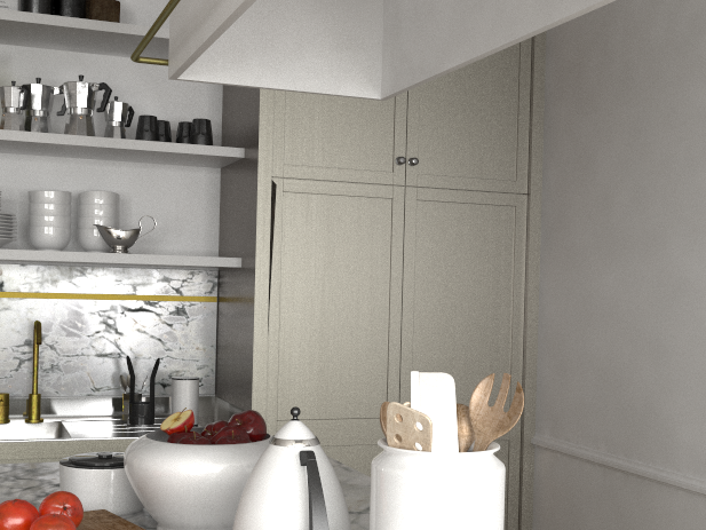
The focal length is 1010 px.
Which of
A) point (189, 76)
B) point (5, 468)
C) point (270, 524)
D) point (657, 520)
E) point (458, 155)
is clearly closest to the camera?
point (270, 524)

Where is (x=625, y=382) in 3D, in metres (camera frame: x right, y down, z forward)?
(0.85, 0.37, 3.13)

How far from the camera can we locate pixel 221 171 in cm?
377

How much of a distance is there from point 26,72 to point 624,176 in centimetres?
205

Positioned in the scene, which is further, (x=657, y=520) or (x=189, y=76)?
(x=657, y=520)

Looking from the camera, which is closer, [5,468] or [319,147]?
[5,468]

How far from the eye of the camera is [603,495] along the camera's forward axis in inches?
127

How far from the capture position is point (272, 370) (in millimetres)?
3312

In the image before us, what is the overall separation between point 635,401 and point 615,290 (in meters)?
0.36

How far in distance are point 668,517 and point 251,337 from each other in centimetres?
140

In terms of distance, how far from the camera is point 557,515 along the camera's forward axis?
346 centimetres

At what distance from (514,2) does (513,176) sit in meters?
2.24

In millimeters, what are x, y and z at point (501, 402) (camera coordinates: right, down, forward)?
(198, 183, 1343)

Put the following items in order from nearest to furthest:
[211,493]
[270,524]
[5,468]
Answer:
[270,524] < [211,493] < [5,468]

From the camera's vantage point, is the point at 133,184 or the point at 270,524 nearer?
the point at 270,524

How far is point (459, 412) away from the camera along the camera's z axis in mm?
1373

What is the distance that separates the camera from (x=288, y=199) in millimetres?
3348

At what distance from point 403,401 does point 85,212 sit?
1.26 metres

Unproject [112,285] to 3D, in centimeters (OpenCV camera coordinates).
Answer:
(-86, 7, 363)

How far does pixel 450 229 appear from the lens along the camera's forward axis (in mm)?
3550

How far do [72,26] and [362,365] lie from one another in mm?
1442

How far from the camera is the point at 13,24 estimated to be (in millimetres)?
3256

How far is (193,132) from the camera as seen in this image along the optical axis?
3.47 metres
